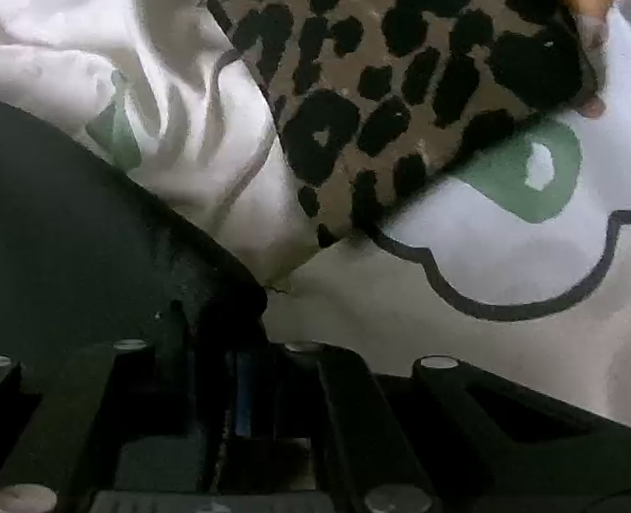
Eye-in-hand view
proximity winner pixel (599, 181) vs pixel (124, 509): pixel (124, 509)
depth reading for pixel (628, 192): 6 inches
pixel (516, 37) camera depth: 6 inches
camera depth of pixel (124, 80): 10 inches
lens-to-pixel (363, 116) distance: 7 inches
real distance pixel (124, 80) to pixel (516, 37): 6 inches
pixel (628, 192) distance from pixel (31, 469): 5 inches
